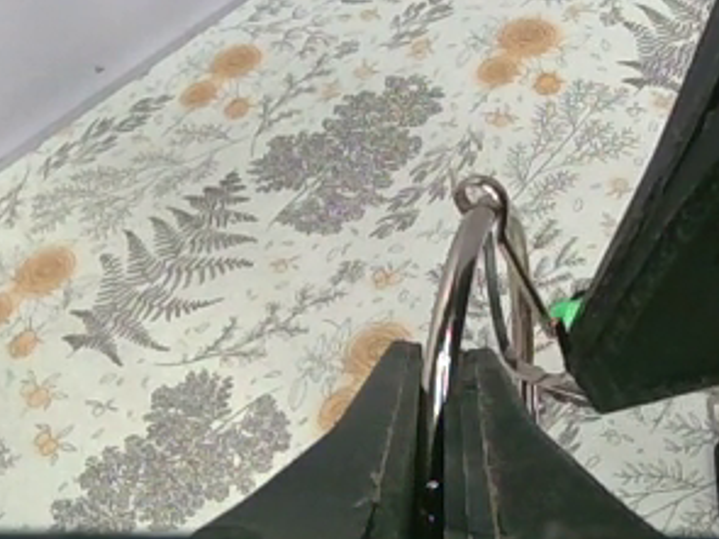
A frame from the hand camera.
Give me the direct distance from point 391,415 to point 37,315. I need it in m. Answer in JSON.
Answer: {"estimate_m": 0.530}
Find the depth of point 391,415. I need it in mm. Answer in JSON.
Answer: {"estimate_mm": 110}
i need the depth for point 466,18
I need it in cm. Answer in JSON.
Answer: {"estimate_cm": 69.9}
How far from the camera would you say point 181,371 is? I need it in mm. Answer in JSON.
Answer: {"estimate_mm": 547}
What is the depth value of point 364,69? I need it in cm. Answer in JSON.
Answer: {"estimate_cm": 68.6}
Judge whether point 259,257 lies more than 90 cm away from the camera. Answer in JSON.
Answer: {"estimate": false}
